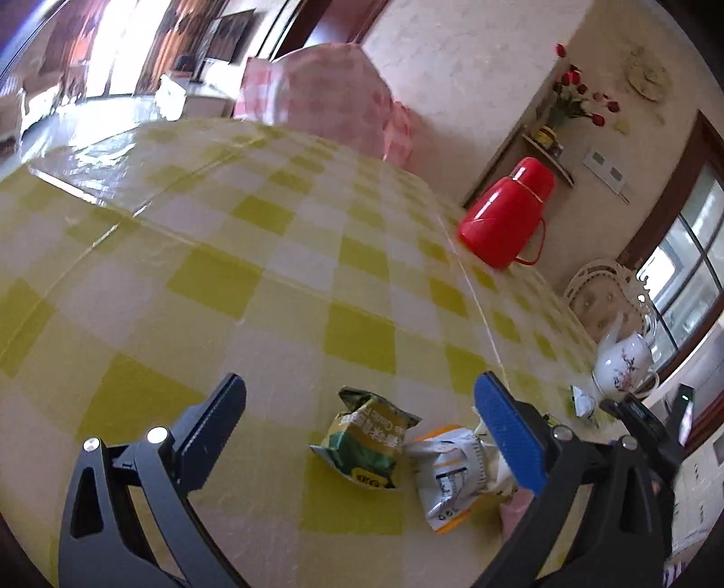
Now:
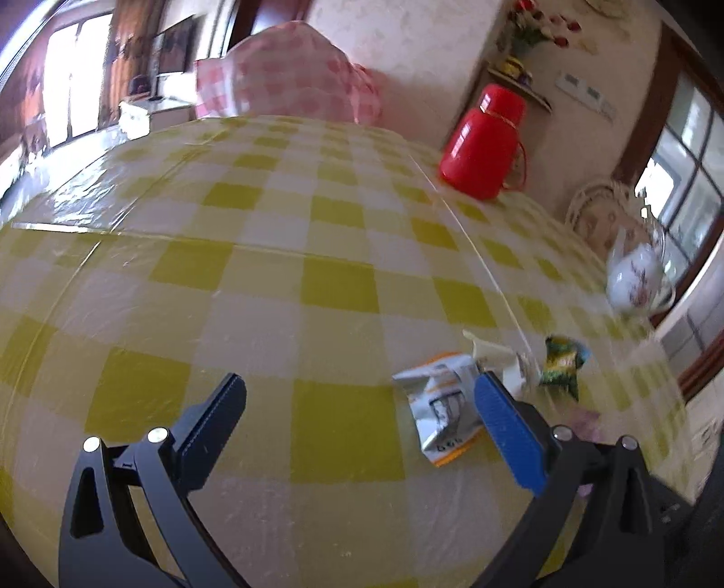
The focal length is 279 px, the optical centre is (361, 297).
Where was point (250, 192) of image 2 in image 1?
[282, 214]
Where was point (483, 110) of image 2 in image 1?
[515, 179]
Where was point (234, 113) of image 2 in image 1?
[272, 121]
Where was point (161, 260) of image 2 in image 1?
[182, 267]
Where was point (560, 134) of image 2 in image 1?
[577, 210]
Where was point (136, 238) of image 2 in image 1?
[158, 232]
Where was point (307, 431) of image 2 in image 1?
[317, 483]
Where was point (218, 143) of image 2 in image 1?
[254, 150]
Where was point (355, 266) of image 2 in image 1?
[376, 321]
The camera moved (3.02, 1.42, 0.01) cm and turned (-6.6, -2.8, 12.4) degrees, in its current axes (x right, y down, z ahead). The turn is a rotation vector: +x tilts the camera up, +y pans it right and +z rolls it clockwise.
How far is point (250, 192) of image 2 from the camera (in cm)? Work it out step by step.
In image 1: (282, 214)
Lens distortion: too large to triangulate
Estimated depth ≈ 27.3 cm
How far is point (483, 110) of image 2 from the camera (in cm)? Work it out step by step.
In image 1: (515, 179)
Lens distortion: too large to triangulate
Estimated depth ≈ 40.5 cm
